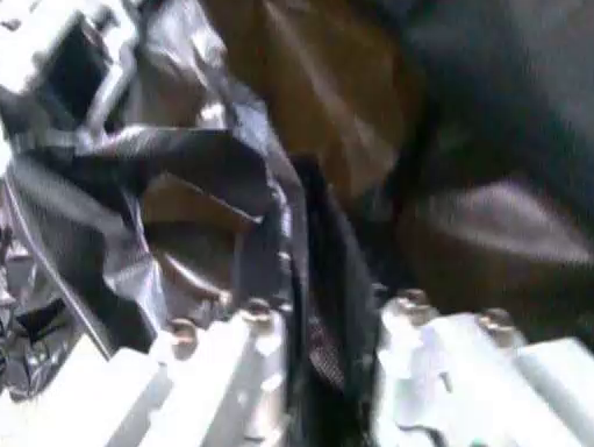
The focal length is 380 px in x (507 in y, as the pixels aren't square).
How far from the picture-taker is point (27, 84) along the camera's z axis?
147 mm

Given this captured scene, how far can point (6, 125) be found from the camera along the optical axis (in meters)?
0.15

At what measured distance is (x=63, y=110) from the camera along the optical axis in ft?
0.53

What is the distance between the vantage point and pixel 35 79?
0.15 meters

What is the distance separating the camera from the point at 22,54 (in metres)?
0.15

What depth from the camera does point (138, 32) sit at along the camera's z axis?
0.18 meters

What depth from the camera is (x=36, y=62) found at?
14.7 cm

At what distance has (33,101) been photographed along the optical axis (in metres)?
0.15
